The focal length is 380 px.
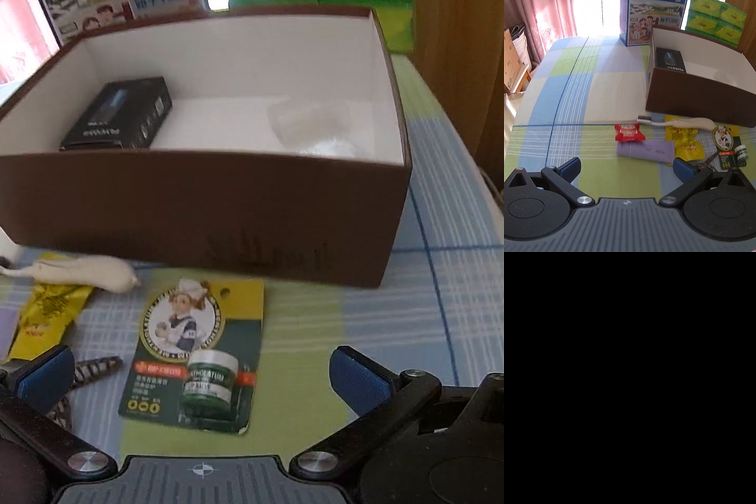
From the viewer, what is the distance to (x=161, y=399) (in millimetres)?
240

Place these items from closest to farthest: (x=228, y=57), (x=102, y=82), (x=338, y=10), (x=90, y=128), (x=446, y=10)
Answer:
(x=338, y=10), (x=90, y=128), (x=228, y=57), (x=102, y=82), (x=446, y=10)

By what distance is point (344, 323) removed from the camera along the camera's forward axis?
0.861 feet

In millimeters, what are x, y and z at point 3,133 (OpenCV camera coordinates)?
(-229, -113, 299)

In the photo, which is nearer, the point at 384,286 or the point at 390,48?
the point at 384,286

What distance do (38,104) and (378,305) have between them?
0.369m

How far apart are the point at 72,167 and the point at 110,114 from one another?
17.8cm

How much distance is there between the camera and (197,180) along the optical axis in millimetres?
218

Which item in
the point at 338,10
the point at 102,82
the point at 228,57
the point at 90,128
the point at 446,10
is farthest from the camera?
the point at 446,10

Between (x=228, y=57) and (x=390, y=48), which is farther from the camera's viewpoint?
(x=390, y=48)

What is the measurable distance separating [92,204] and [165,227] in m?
0.055

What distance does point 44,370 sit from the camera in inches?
3.83

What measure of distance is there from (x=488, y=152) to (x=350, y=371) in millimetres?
868

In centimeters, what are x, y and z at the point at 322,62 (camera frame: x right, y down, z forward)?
(8.0, -20.0, 37.7)

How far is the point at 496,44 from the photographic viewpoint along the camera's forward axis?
556 mm

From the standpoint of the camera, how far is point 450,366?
23.2cm

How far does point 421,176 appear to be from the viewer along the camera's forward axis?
335 millimetres

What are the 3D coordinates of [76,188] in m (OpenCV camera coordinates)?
(-0.119, -0.044, 0.245)

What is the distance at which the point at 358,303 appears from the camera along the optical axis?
0.887 feet

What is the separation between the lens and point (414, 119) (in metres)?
0.387

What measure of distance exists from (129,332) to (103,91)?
0.984 feet

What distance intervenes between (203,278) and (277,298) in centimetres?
6.0

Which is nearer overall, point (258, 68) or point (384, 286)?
point (384, 286)
